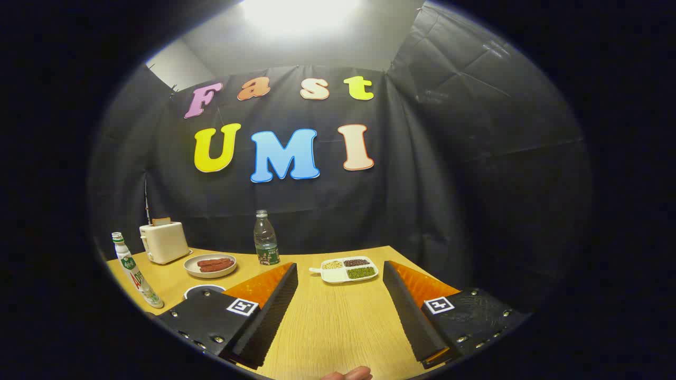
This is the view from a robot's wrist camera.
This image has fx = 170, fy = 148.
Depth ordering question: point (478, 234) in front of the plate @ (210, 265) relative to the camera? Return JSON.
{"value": false}
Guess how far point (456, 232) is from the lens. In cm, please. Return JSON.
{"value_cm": 68.6}
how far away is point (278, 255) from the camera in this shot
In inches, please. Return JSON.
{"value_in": 17.6}
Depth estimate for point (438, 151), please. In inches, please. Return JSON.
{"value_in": 29.8}
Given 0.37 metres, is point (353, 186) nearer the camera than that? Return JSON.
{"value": false}
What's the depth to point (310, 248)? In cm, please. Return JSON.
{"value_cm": 81.6}
